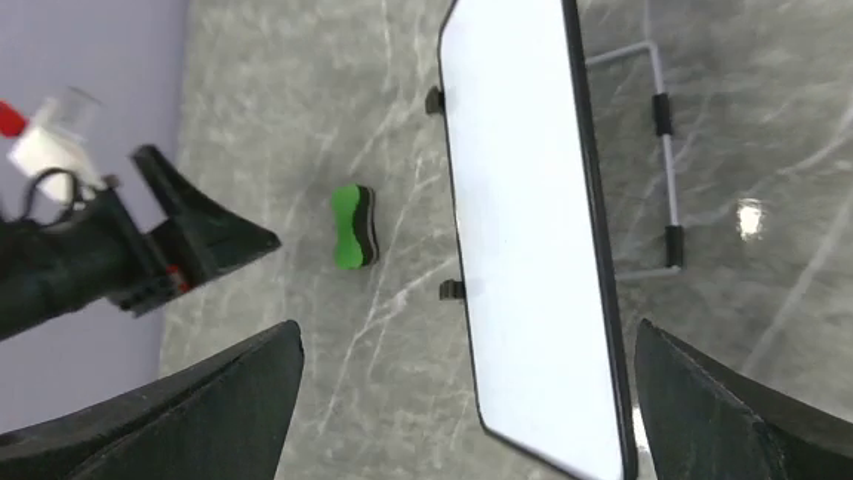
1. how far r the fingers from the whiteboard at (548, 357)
5.9 in
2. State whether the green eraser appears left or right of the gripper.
left
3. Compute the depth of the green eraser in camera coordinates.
20.0 in
